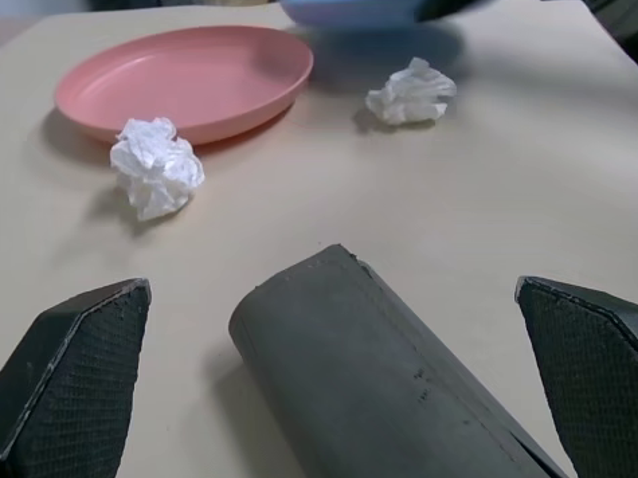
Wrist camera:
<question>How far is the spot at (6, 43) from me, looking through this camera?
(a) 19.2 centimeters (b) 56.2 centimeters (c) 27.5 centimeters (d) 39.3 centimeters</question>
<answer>b</answer>
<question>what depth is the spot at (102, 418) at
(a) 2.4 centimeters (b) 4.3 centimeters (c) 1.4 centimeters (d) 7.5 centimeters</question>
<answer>d</answer>
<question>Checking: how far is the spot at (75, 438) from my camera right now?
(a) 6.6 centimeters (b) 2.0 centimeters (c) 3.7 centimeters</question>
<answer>a</answer>
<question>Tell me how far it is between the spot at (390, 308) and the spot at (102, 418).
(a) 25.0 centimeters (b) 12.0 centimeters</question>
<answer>b</answer>
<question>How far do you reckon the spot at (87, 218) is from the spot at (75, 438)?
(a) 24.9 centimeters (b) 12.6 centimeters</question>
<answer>a</answer>
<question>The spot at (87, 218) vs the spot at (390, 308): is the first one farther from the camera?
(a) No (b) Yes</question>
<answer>b</answer>
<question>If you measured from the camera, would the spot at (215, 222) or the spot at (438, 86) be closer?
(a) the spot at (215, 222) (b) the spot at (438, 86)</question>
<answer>a</answer>
